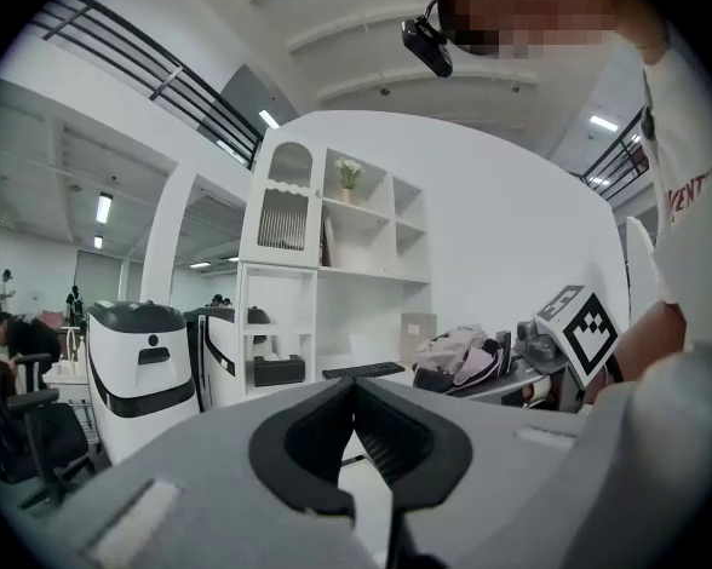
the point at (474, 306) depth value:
33.0 inches
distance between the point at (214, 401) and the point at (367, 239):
61.5 inches
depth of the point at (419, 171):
46.5 inches
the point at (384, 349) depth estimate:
43.0 inches
